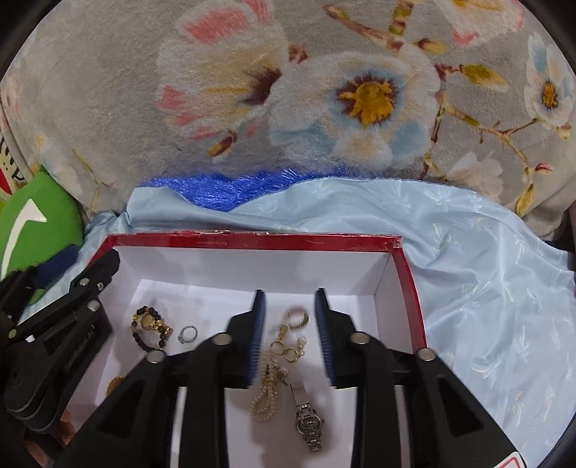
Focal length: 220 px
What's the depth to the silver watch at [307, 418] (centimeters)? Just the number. 14.0
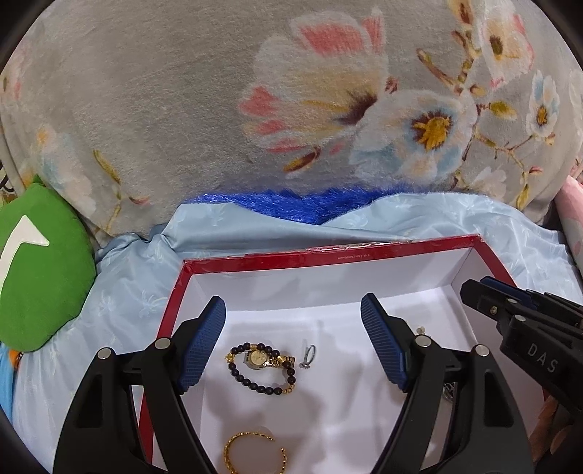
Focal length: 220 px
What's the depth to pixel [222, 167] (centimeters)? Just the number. 28.7
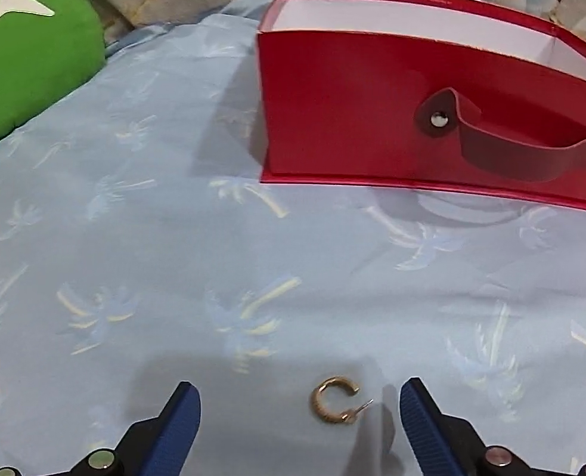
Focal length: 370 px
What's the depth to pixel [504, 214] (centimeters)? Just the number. 19.7
